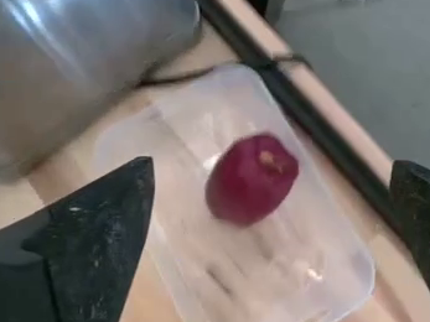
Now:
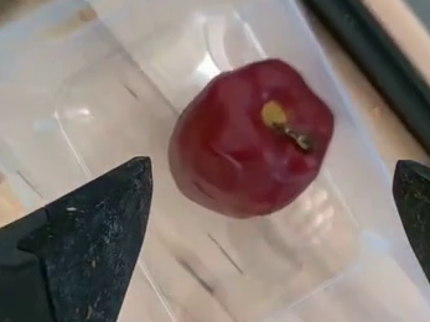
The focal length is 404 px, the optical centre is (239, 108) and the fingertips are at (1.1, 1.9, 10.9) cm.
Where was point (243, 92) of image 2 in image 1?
[249, 146]
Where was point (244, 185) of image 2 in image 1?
[249, 196]
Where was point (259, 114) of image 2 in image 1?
[258, 157]
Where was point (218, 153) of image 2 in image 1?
[236, 179]
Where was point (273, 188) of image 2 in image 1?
[265, 198]
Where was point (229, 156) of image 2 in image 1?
[242, 180]
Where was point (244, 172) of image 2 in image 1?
[249, 188]
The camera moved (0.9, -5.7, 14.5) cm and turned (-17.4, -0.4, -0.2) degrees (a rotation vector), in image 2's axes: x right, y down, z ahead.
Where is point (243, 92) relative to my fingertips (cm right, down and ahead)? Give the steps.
Match in image 1: (249, 146)
Lens distortion: small
Corrected for the turn = (249, 146) rotated by (17.4, 0.4, 0.2) degrees = (252, 22)
Shift in y = 22 - 92 = -70 px
Pixels from centre = 22 - 108 = -86 px
Depth = (focal length * move down - pixels from centre * move ahead) / shift = (404 * (-5.7) - (-86) * 14.5) / (-70) = (-2302.8 - (-1247)) / (-70) = -1055.8 / (-70) = 15.1 cm
Right of the camera = (x - centre x) * depth / focal length = (243 - 239) * 15.1 / 404 = 0.1 cm
Down from the camera = (y - centre y) * depth / focal length = (92 - 108) * 15.1 / 404 = -0.6 cm
Offset = (right, down, depth) - fingertips = (0.1, -0.6, 15.1) - (1.1, 1.9, 10.9) = (-1.0, -2.5, 4.2) cm
Would the fingertips close on that exact spot? no
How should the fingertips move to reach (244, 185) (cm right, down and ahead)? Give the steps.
Match in image 1: (249, 196)
Lens distortion: small
Corrected for the turn = (249, 196) rotated by (17.4, 0.4, 0.2) degrees = (252, 72)
Shift in y = 72 - 185 = -113 px
Pixels from centre = 72 - 108 = -36 px
Depth = (focal length * move down - pixels from centre * move ahead) / shift = (404 * (-5.7) - (-36) * 14.5) / (-113) = (-2302.8 - (-522)) / (-113) = -1780.8 / (-113) = 15.8 cm
Right of the camera = (x - centre x) * depth / focal length = (244 - 239) * 15.8 / 404 = 0.2 cm
Down from the camera = (y - centre y) * depth / focal length = (185 - 108) * 15.8 / 404 = 3.0 cm
Offset = (right, down, depth) - fingertips = (0.2, 3.0, 15.8) - (1.1, 1.9, 10.9) = (-0.9, 1.1, 4.9) cm
Would the fingertips close on that exact spot? no
